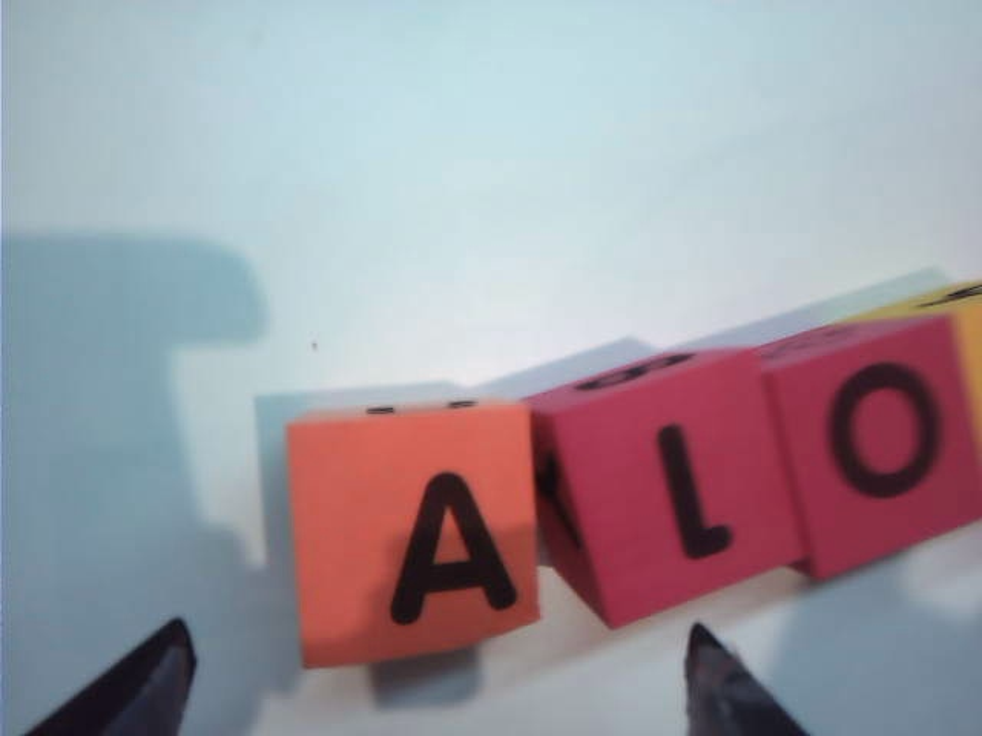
<question>How far must the arm move sideways so the gripper is aligned with the orange block at pixel (415, 497) (inches)?</question>
<answer>left: 0.4 inches</answer>
<question>how far do I still have to push forward to be even with the H-topped yellow block at pixel (959, 299)
A. 8.8 inches
B. 2.2 inches
C. 4.4 inches</question>
<answer>C</answer>
<question>Horizontal alignment with the red block at pixel (663, 497) requires moving which way, left or right?
A. left
B. right</question>
<answer>B</answer>
<question>how far forward must the claw go to be level with the red block at pixel (663, 497)
A. 3.6 inches
B. 8.4 inches
C. 5.5 inches
D. 2.4 inches</question>
<answer>D</answer>
